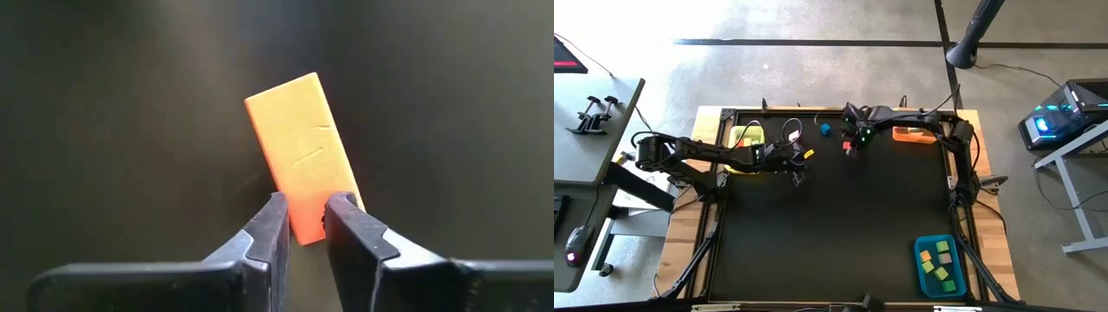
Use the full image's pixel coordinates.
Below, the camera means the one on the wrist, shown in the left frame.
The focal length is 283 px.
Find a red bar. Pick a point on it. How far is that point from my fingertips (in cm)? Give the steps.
Where the fingertips would meet: at (309, 205), depth ≈ 10.9 cm
Red bar: at (304, 168), depth ≈ 10.2 cm
Forward = object depth - fingertip depth = 10.2 - 10.9 = -0.7 cm
Right of the fingertips ≈ -0.2 cm
Down from the fingertips ≈ -1.4 cm
Total distance = √(forward² + right² + down²) = √((-0.7)² + (-0.2)² + (-1.4)²) = 1.6 cm
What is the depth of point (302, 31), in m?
0.110
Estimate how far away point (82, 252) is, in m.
0.126
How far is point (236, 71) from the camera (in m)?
0.113
